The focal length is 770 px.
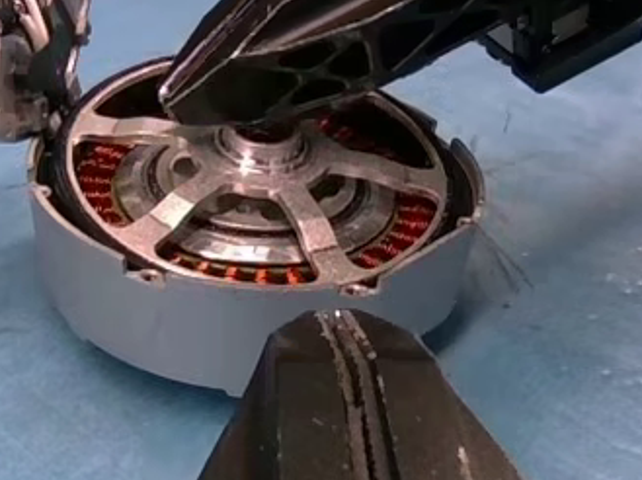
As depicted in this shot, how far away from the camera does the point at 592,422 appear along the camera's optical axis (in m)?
0.167

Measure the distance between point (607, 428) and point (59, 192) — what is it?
12.4cm

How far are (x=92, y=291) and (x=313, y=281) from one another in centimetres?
4.1

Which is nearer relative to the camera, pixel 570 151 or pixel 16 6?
pixel 16 6

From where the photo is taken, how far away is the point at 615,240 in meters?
0.228

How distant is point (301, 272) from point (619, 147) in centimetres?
17.5

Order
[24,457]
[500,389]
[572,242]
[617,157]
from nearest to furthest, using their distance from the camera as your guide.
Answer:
[24,457] < [500,389] < [572,242] < [617,157]

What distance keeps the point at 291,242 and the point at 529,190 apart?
0.397 feet

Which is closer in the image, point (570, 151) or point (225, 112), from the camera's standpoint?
point (225, 112)

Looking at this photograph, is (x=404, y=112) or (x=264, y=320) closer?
(x=264, y=320)

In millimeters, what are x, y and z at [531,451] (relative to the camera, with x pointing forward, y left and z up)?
(157, -42, -43)

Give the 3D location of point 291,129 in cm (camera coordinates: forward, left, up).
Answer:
(16.3, 0.6, 2.3)

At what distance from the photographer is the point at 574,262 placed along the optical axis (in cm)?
21.6

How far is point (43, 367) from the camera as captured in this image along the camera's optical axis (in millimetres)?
154

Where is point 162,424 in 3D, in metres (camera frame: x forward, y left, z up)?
(0.146, 0.031, -0.036)

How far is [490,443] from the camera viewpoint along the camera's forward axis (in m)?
0.073

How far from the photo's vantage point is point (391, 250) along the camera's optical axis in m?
0.152

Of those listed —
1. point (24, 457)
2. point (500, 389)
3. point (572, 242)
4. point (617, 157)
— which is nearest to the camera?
point (24, 457)

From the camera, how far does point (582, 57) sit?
164 millimetres

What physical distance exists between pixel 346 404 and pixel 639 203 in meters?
0.199

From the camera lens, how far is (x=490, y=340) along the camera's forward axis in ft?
0.606

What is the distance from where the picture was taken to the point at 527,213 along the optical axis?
0.772 feet

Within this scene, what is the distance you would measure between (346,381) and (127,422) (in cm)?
8.0
